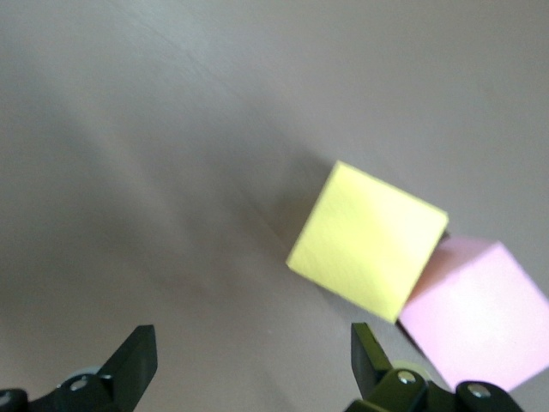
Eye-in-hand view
1. To put the pink block at column 475, row 313 dead centre, is aiming the camera a bit more to the left the correct fix?
[a] yes [b] no
b
2. When the pink block at column 475, row 313 and the yellow block at column 366, row 242 are slid together sideways, which edge of the pink block at column 475, row 313 makes contact, left or right?
[a] left [b] right
a
